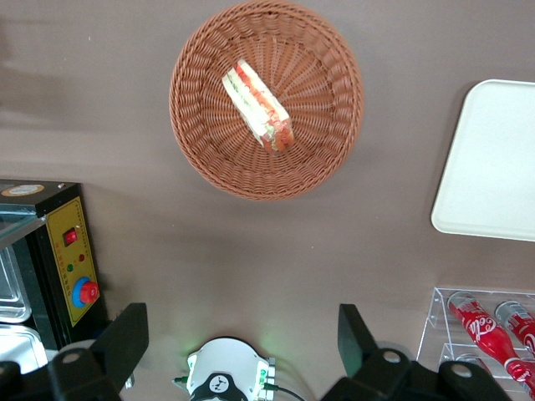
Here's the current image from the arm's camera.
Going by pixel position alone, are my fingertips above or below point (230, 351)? Above
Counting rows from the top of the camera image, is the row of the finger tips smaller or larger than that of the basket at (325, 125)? Larger
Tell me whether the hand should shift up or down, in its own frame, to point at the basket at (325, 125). Up
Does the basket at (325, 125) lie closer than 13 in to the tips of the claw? No
